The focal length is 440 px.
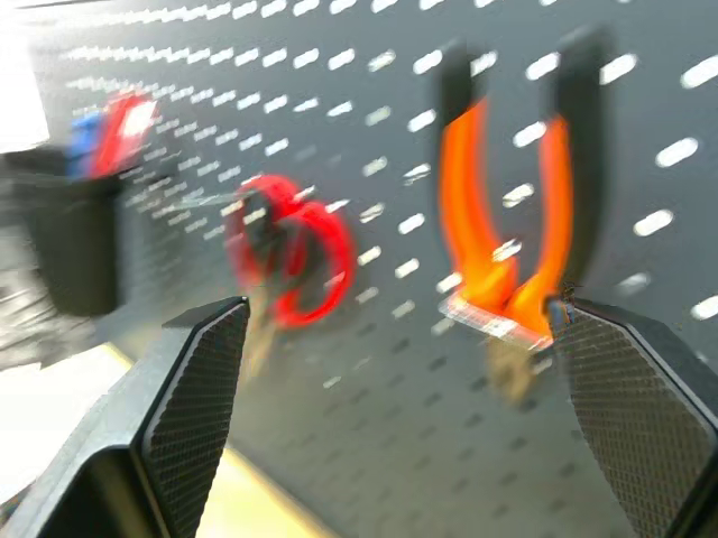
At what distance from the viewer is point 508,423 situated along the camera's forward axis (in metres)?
0.20

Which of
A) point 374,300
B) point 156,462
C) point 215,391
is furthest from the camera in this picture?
point 374,300

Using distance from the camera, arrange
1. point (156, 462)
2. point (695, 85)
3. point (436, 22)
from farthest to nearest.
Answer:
point (436, 22), point (695, 85), point (156, 462)

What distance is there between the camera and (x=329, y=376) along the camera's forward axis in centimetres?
26.4

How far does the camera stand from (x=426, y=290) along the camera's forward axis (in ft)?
0.67

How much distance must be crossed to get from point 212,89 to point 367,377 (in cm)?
18.9

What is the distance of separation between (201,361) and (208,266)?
9.63 inches

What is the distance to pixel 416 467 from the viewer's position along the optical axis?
9.56 inches

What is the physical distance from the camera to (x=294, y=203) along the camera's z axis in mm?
237

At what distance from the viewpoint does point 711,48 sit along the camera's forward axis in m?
0.13

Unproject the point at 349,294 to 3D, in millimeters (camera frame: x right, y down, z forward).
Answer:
(-2, 14, 234)

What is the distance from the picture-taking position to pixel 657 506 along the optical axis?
0.07 m

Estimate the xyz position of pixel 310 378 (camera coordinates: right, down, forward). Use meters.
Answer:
(-0.027, 0.069, 0.276)

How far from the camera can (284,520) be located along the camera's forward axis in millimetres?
308

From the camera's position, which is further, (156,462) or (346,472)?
(346,472)

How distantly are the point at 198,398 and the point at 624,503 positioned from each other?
0.248 feet

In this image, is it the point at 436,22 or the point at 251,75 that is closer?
the point at 436,22

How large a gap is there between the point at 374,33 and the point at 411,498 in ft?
0.81

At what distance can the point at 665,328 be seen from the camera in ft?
0.25

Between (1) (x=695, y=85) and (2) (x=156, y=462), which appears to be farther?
(1) (x=695, y=85)

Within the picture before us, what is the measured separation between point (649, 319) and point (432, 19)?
14.5 cm

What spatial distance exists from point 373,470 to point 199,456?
0.22 meters

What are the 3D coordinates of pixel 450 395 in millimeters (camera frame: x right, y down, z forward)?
(48, 62, 214)
